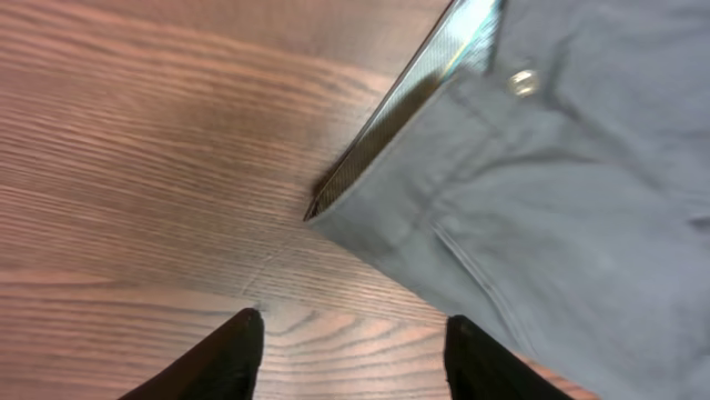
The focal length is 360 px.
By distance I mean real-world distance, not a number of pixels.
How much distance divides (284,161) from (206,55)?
0.252ft

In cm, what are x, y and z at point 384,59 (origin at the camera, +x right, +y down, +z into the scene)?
(1.7, -8.7, 22.1)

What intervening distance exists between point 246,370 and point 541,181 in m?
0.227

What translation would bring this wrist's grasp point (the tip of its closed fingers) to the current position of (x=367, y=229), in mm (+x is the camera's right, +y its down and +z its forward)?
(9, -15, 146)

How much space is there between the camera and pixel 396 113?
0.747 feet

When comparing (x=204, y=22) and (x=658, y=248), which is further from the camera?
(x=658, y=248)

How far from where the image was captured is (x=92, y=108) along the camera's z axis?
0.699 ft

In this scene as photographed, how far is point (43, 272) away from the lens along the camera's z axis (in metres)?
0.229

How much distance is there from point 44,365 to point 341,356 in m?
0.200

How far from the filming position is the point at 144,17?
0.206 meters

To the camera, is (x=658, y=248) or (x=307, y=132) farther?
(x=658, y=248)

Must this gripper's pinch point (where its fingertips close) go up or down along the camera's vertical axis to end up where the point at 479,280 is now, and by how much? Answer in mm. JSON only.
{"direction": "down", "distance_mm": 23}

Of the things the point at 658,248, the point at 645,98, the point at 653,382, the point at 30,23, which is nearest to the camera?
the point at 30,23

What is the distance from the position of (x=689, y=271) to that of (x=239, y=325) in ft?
1.093

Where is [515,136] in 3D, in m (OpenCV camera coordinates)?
(0.105, -0.043, 0.237)

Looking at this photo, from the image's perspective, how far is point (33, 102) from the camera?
8.26 inches

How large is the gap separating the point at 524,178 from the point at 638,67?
102mm

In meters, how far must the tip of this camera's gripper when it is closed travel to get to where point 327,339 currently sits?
0.172

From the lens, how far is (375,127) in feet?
0.749

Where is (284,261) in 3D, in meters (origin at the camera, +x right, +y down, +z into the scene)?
(-0.048, 0.040, 0.241)

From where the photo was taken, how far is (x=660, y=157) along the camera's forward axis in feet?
0.812

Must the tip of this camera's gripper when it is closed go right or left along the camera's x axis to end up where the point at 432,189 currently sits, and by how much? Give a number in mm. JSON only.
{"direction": "right", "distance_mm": 51}

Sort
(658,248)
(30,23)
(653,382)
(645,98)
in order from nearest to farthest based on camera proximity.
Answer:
(30,23) → (645,98) → (658,248) → (653,382)

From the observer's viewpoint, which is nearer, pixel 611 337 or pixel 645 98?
pixel 645 98

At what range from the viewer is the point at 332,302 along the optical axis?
0.817ft

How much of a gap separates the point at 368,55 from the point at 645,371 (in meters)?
0.319

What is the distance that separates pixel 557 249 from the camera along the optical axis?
0.255 meters
